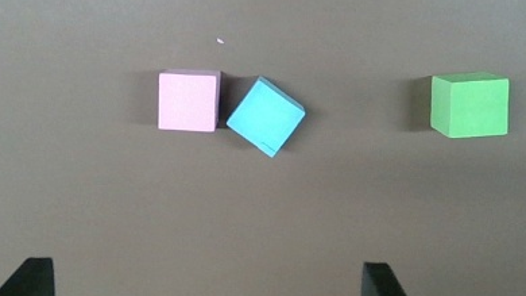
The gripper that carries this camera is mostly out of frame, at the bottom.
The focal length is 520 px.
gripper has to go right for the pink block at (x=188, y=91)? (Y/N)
N
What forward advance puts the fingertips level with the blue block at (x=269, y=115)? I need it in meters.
0.390m
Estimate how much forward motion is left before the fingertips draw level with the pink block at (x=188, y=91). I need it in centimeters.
38.9cm
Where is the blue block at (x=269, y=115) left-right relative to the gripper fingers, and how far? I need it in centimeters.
right: 3.9cm
